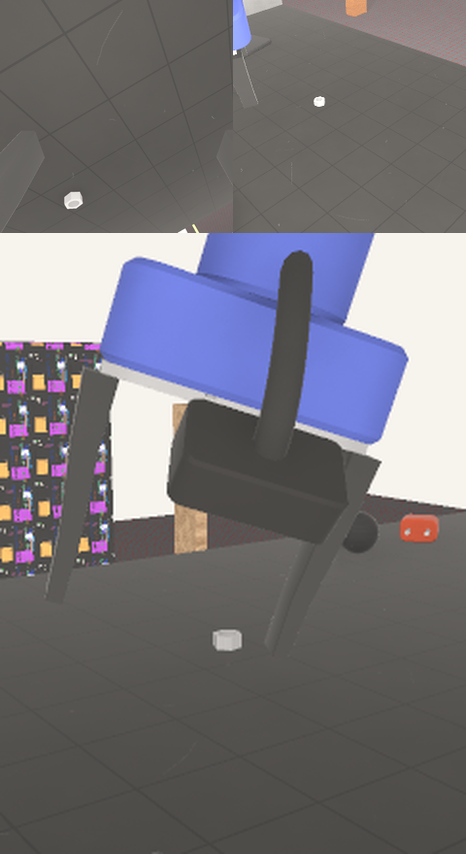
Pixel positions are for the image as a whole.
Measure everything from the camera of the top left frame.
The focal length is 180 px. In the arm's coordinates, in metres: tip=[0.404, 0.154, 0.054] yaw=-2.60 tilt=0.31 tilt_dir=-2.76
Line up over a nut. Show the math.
Nut: at (73, 197)
Where the gripper would land: (112, 104)
Error right in the image ~ -0.049 m
Error up in the image ~ -0.097 m
Image right, in the arm's axes = (cos(yaw), sin(yaw)) = (cos(-2.60), sin(-2.60)) = (-0.857, -0.516)
Image up, in the arm's axes = (-sin(yaw), cos(yaw)) = (0.516, -0.857)
Move = error right * image right + error up * image up = -0.049 * (-0.857, -0.516) + (-0.097) * (0.516, -0.857) = (-0.008, 0.108) m
Goal = tip + move = (0.404, 0.154) + (-0.008, 0.108) = (0.396, 0.262) m
Length of the move = sqrt((-0.008)**2 + 0.108**2) = 0.108 m
Lined up to begin with (within 0.02 m)? 0.108 >= 0.02, so no
